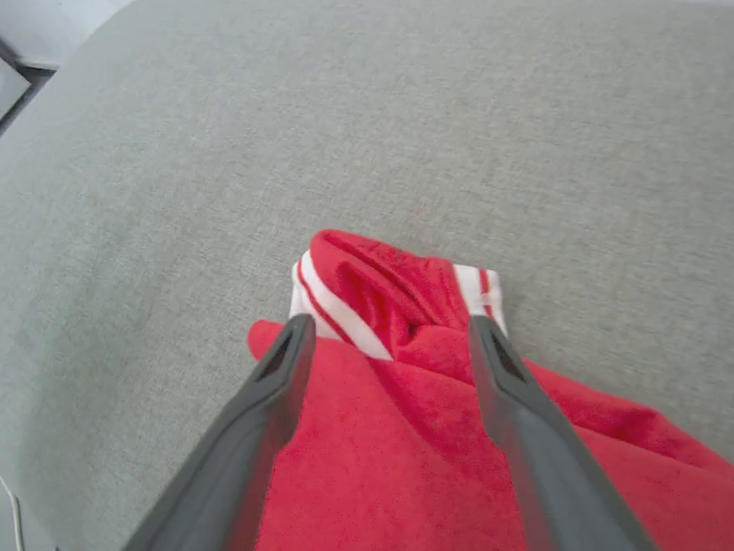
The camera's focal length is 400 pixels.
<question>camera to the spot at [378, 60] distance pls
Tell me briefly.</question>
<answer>The spot at [378, 60] sits 28.8 cm from the camera.</answer>
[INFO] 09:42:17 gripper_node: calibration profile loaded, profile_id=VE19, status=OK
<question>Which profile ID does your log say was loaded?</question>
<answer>The log says profile ID VE19 was loaded.</answer>
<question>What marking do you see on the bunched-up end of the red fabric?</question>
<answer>It has white bands with a thin red stripe running through them.</answer>
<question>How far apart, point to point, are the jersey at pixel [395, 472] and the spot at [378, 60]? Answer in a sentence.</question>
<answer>The spot at [378, 60] lies at a distance from the jersey at pixel [395, 472] of about 26.6 cm.</answer>
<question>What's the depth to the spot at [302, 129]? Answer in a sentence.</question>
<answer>Along the camera's viewing axis, the spot at [302, 129] is 27.0 cm out.</answer>
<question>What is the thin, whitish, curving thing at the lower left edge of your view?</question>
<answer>It looks like a piece of cord or cable.</answer>
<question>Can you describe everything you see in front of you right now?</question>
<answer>I see a piece of red fabric with white trim lying crumpled on a grey surface with a curved edge. My two dark gripper fingers reach in from the bottom of the view, over the fabric. A pale area shows in the top left corner, and a bit of thin white cord is visible at the lower left.</answer>
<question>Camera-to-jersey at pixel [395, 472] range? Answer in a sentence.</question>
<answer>From the viewpoint of this photo, the jersey at pixel [395, 472] is 15.4 cm away.</answer>
